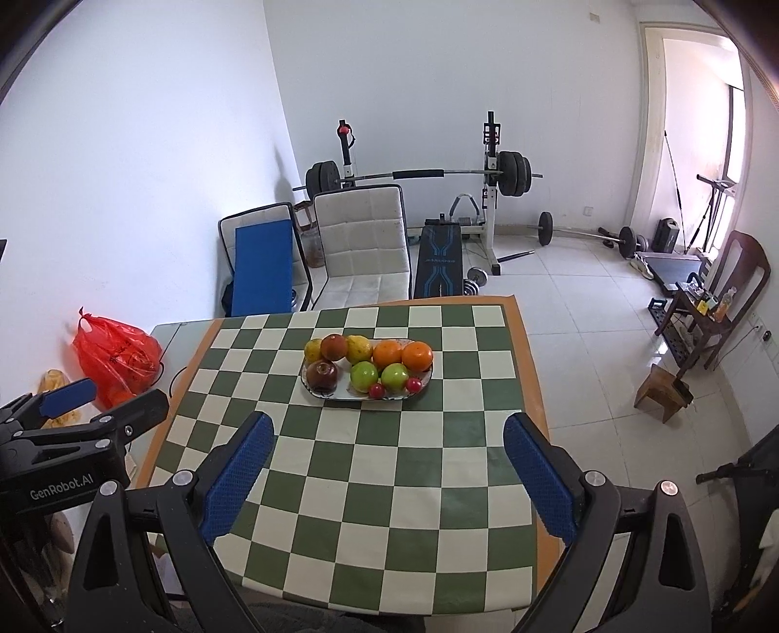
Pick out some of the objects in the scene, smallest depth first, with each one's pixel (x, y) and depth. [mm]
small red fruit: [414, 385], 550 mm
small red fruit: [377, 391], 555 mm
green apple: [394, 377], 562 mm
green apple: [363, 374], 575 mm
dark red apple: [322, 375], 578 mm
dark red apple: [333, 347], 578 mm
orange fruit: [417, 356], 580 mm
orange fruit: [386, 352], 604 mm
white oval plate: [343, 391], 605 mm
yellow pear: [360, 348], 613 mm
yellow pear: [312, 350], 617 mm
blue board: [263, 279], 1248 mm
white cushioned chair: [362, 230], 1295 mm
white cushioned chair: [302, 285], 1445 mm
barbell: [515, 176], 1618 mm
black weight bench: [439, 273], 1818 mm
barbell: [627, 241], 1940 mm

